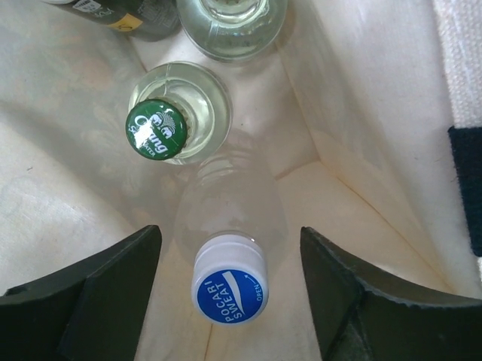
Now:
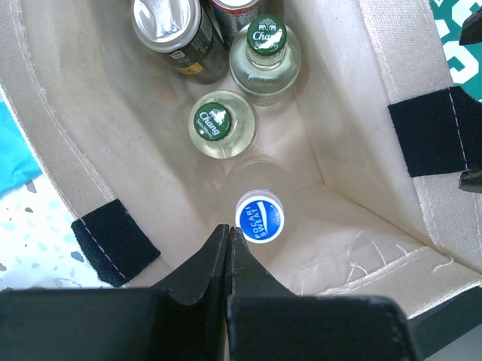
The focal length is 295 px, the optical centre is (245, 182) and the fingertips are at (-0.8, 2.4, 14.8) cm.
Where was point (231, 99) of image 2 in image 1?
[187, 83]
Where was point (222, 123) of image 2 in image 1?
[172, 136]
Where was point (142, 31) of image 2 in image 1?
out of view
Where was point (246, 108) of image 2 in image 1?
[211, 90]
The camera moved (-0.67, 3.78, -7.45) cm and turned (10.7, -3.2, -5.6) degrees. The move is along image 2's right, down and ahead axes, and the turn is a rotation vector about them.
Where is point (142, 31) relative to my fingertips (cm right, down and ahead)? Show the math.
In image 1: out of view, so can't triangulate
Estimated depth ≈ 21.9 cm
Right of the camera ≈ -7.8 cm
Down from the camera ≈ -11.4 cm
From the fingertips = (right, down, depth) - fingertips = (-7.8, -11.4, 21.9) - (-0.8, 2.4, 14.8) = (-7.0, -13.8, 7.1) cm
Between the fingers? no
